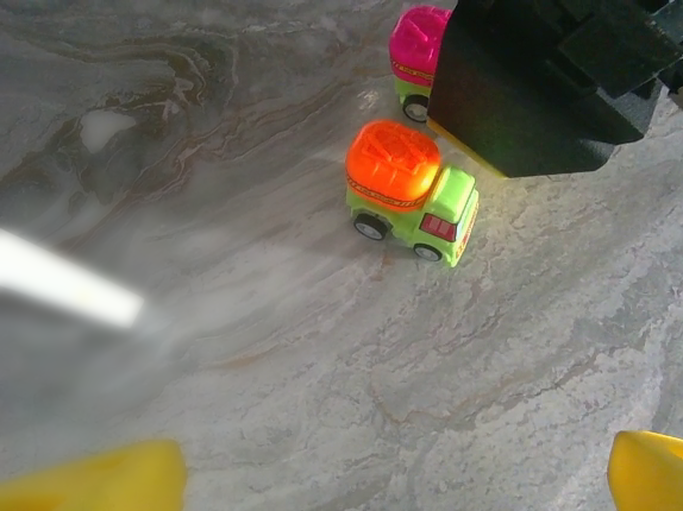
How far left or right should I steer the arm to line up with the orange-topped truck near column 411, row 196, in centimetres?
right 0.6 centimeters
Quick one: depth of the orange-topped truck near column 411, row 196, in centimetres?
about 14.9 centimeters
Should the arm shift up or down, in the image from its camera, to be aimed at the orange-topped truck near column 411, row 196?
up
